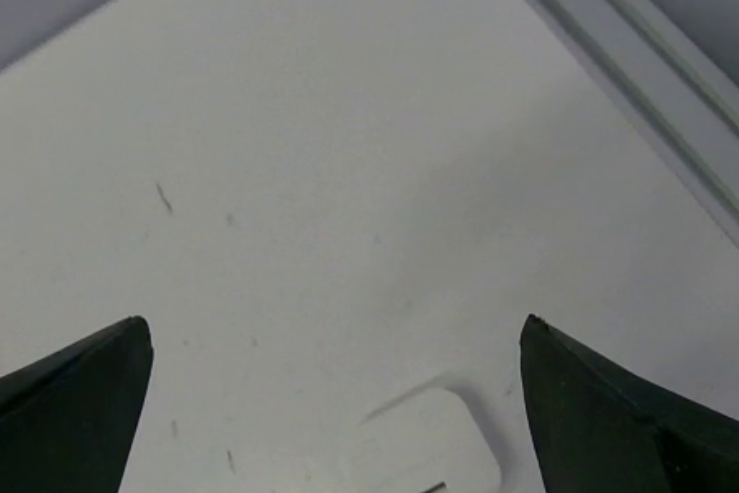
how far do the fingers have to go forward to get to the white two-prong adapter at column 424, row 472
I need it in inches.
Estimated 1.5 inches.
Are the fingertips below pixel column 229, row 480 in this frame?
No.
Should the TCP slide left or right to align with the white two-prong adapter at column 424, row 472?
It's right for the white two-prong adapter at column 424, row 472.
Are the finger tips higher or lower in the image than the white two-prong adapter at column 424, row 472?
In the image, the finger tips appear higher than the white two-prong adapter at column 424, row 472.
